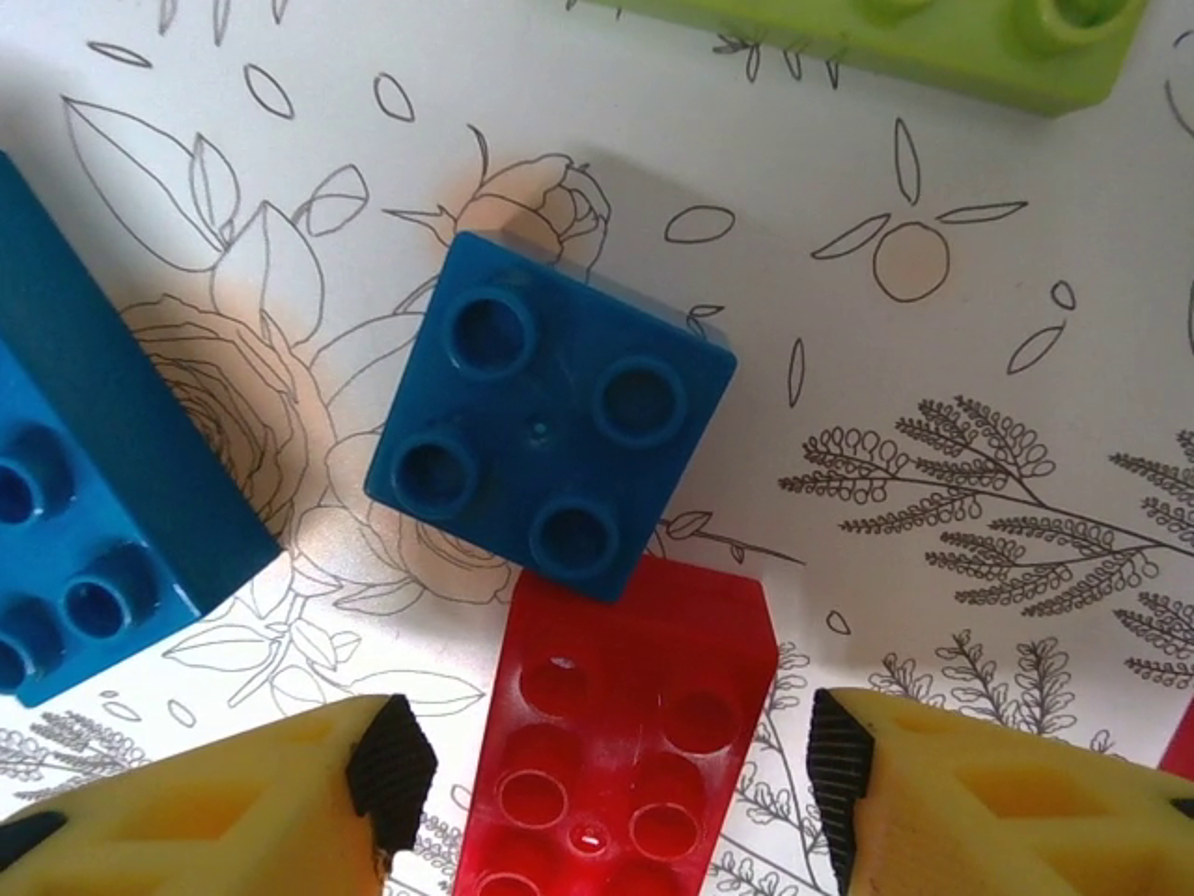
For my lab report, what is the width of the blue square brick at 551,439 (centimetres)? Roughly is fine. 3 cm.
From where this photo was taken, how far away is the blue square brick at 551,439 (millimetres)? 77 mm.
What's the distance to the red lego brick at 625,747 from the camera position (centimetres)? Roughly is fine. 9 cm.
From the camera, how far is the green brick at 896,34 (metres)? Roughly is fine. 0.07 m.
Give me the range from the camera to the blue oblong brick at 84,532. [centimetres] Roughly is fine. 9 cm.
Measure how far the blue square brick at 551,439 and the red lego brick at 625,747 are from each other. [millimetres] 41 mm.
